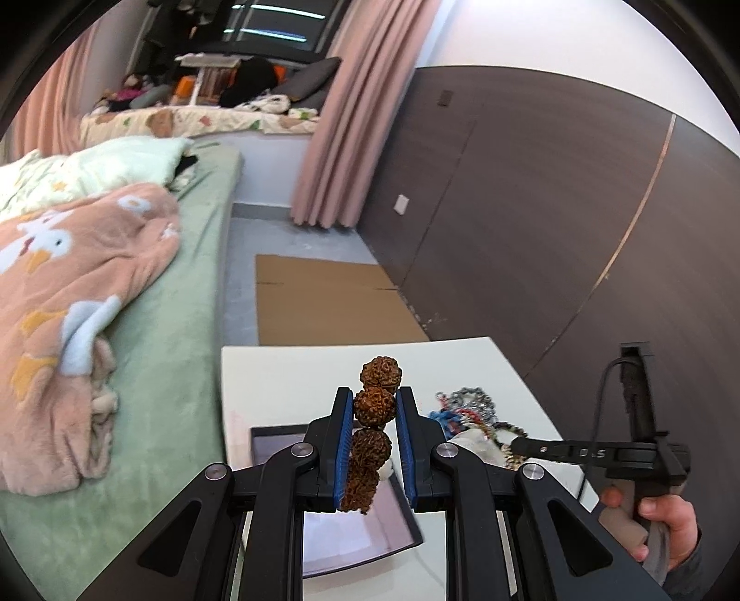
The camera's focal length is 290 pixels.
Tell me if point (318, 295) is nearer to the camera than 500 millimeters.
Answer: No.
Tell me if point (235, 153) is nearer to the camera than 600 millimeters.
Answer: No.
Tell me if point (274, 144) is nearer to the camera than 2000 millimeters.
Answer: Yes.
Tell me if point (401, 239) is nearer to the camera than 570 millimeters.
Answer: No.
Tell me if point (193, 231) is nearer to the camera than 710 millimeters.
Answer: Yes.
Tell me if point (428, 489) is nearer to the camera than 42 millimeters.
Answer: No.
